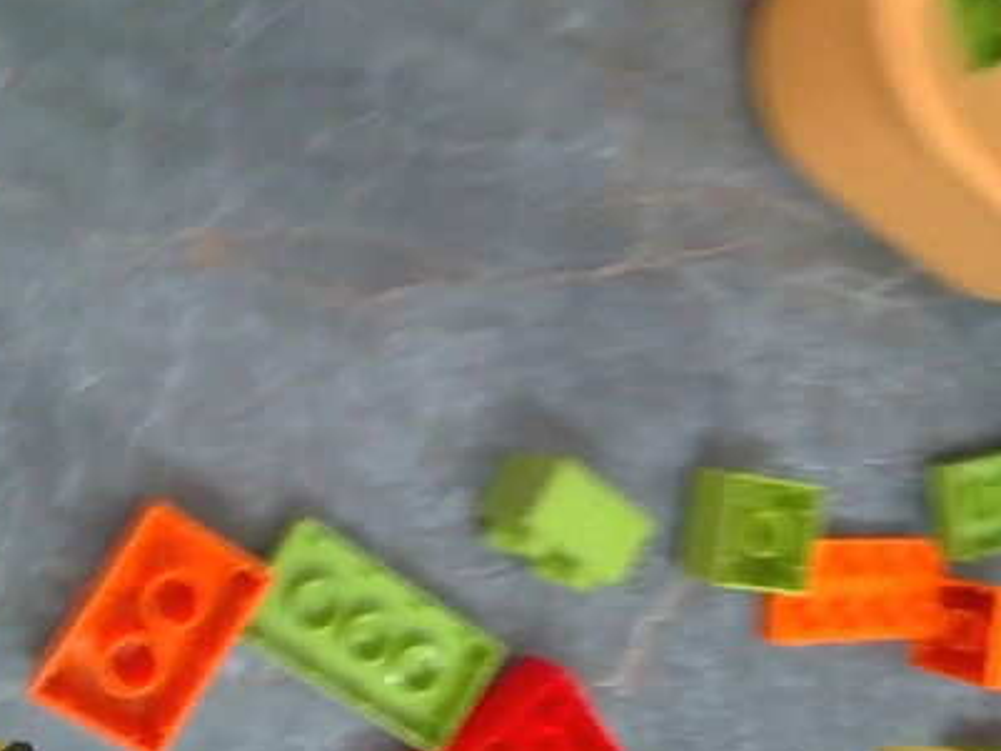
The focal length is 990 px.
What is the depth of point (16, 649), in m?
0.221
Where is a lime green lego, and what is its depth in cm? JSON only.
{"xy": [353, 627], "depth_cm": 24.0}
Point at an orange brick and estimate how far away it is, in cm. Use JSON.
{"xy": [141, 644], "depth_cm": 21.4}
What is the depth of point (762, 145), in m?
0.299
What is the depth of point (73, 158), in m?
0.225
